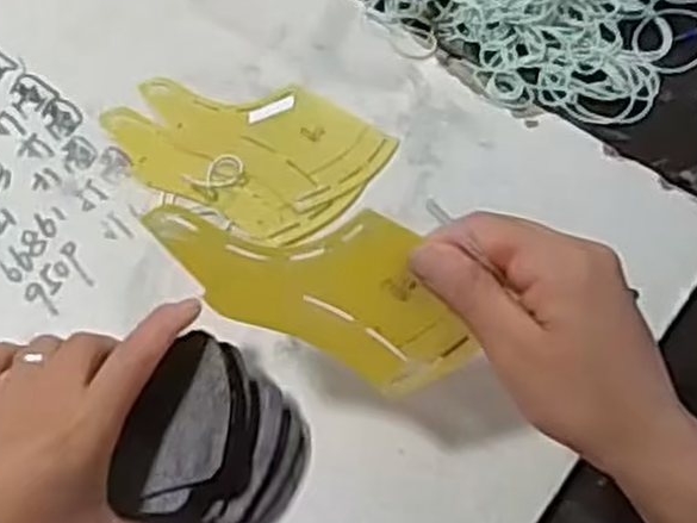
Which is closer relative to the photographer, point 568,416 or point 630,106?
point 568,416

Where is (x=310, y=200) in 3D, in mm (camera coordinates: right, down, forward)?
(-22, -34, 529)

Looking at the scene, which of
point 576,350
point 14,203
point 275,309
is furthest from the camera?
point 14,203

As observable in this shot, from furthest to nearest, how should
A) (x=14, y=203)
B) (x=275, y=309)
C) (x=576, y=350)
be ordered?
(x=14, y=203)
(x=275, y=309)
(x=576, y=350)

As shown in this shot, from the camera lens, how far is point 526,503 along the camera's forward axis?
1.488 ft

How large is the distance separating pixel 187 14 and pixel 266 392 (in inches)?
10.46

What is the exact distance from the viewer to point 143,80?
22.53 inches

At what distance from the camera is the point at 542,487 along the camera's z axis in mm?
456

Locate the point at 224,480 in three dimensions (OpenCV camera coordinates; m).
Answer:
(-0.057, 0.101, 0.432)

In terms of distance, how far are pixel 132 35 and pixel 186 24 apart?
0.03 m

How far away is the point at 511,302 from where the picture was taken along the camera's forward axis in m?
0.37

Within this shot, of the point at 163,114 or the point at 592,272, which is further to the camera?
the point at 163,114

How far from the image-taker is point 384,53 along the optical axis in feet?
1.89

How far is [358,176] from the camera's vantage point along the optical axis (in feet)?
1.76

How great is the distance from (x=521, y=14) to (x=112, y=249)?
0.28m

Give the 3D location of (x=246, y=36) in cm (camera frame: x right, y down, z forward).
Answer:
(-6.4, -14.1, 58.5)

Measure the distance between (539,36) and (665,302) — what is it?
0.18 m

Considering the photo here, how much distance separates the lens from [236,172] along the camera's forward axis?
1.759 feet

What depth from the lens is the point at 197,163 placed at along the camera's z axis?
21.29 inches

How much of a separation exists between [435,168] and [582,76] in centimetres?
11.0

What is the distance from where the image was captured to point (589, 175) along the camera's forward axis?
1.760ft

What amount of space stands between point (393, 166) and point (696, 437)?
0.797ft
